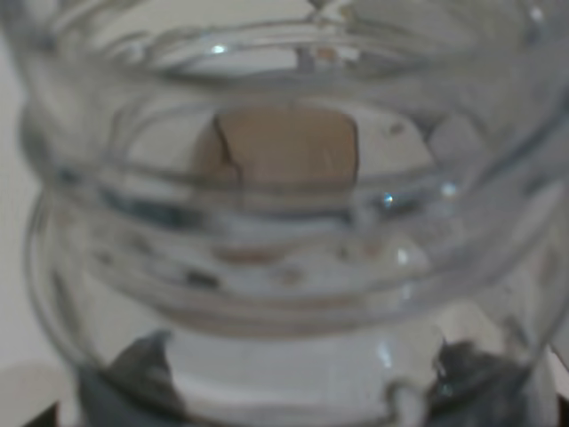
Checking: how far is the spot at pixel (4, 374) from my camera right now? 0.234 m
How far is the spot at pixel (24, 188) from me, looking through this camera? 0.255 m
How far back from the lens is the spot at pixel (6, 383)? 0.233 m
